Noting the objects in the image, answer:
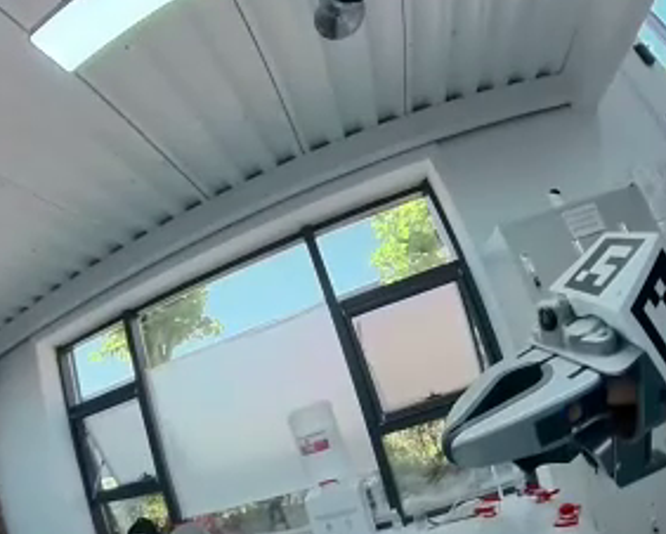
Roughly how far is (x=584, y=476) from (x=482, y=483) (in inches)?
34.91

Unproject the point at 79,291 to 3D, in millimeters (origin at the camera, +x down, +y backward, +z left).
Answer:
(99, -2561, 2099)

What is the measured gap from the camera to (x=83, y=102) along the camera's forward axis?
149.8cm

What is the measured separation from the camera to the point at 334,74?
205.8 centimetres

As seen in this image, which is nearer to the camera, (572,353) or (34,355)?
(572,353)

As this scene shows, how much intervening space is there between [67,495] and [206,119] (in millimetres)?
3183

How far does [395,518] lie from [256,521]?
43.14 inches

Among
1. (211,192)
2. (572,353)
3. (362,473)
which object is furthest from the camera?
(211,192)

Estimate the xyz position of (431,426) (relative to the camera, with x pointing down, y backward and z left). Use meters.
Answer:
(1.055, -2.268, -0.705)

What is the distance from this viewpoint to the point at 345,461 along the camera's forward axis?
5.871 ft

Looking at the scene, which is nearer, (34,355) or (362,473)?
(362,473)

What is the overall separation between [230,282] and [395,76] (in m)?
1.87

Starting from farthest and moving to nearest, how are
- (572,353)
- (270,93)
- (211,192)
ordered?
(211,192), (270,93), (572,353)

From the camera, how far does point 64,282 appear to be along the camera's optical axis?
2.61 m

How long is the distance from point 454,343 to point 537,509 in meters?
1.21

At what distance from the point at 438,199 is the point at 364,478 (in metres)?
2.08

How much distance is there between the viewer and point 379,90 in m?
2.31

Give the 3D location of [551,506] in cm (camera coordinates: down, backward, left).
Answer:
(112.2, -143.7, -117.8)

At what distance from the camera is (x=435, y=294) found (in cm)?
259.9

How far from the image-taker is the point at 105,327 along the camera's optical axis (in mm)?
2849

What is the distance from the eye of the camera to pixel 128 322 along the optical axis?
2.79 metres

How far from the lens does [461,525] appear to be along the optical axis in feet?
5.64
